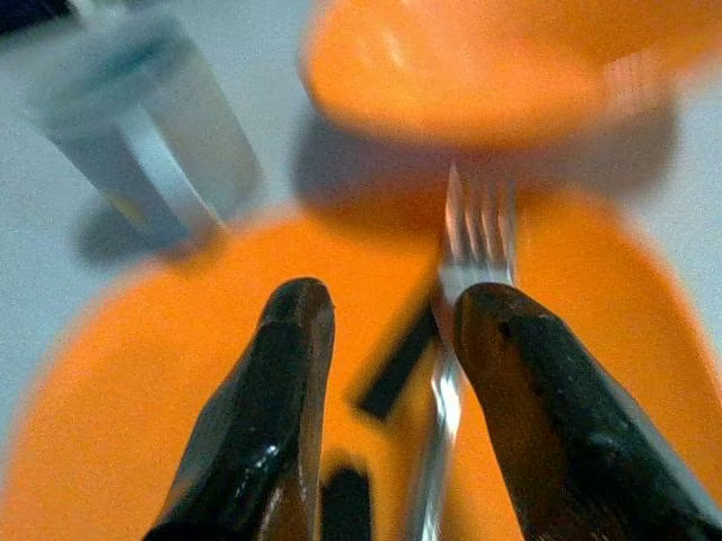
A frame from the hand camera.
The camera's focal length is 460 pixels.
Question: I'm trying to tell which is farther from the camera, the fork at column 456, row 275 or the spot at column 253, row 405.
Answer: the fork at column 456, row 275

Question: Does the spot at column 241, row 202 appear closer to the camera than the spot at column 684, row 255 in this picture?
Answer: nope

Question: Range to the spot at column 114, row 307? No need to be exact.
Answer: 7 inches

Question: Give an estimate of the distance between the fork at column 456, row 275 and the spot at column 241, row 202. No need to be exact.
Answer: 5 inches

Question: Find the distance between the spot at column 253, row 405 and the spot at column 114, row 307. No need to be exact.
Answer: 6 inches

